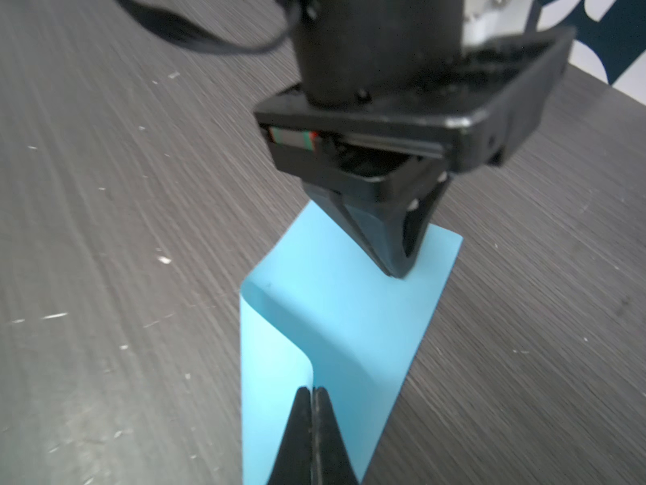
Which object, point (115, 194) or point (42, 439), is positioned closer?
point (42, 439)

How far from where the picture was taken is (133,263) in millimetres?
157

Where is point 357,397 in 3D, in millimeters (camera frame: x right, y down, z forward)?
(17, 71, 132)

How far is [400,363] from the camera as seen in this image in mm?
141

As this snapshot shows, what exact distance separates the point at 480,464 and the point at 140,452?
0.152 m

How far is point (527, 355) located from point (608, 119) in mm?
257

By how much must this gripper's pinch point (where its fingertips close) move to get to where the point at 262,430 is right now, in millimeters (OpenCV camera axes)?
(-25, 28, 26)

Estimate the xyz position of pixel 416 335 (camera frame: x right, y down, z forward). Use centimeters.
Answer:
(5.1, 4.8, 14.9)

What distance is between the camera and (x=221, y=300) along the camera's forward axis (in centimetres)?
15.0

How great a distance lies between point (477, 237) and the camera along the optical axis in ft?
0.601

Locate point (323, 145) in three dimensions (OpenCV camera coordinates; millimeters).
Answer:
(0, -31, 94)

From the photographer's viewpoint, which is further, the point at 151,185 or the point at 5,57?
the point at 5,57

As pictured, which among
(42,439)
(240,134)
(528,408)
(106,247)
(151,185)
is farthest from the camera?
(240,134)

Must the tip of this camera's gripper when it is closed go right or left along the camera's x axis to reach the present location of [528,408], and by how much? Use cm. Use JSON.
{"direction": "right", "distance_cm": 10.5}

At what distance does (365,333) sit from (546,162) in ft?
0.684

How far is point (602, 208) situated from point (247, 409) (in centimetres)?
27.5

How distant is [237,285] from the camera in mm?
155

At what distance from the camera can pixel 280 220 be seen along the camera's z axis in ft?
0.585

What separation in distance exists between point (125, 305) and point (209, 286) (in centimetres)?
4.4

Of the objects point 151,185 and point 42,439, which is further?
point 151,185

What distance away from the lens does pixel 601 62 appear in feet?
1.037

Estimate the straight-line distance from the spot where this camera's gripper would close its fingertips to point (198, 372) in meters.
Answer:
0.072

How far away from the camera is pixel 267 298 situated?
15.2 centimetres

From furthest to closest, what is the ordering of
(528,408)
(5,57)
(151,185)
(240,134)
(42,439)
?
(5,57)
(240,134)
(151,185)
(528,408)
(42,439)

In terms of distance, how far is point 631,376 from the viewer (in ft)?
0.485

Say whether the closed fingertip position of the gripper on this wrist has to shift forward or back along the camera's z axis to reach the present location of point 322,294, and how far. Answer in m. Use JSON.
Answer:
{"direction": "forward", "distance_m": 0.062}

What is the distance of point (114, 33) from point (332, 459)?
380 millimetres
